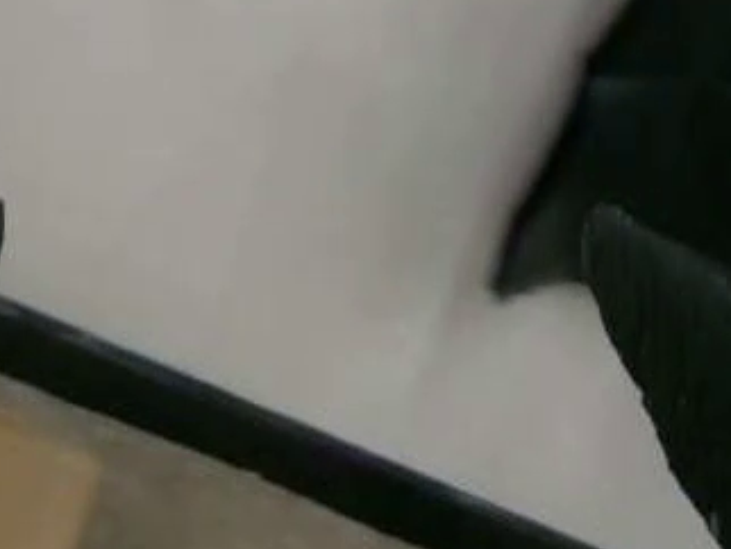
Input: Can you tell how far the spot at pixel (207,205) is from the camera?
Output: 467 mm
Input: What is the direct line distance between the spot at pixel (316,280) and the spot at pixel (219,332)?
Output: 78 mm
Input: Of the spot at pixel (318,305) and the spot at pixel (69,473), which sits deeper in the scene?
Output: the spot at pixel (318,305)
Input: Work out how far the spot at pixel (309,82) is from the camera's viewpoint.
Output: 433 mm
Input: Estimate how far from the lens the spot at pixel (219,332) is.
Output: 511 mm
